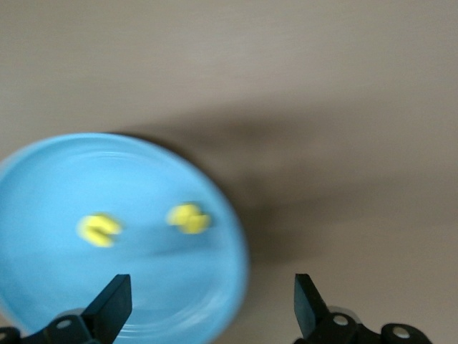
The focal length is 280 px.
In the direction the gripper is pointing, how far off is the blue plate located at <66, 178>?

0.046 m

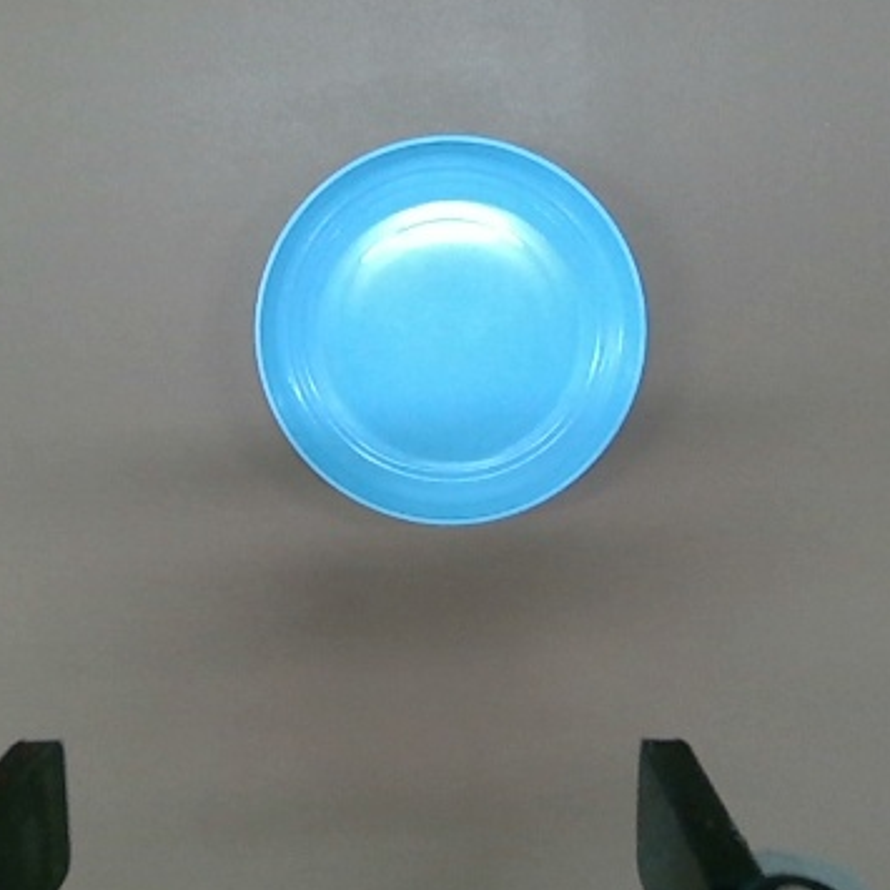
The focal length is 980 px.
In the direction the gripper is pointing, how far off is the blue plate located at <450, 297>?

0.351 m

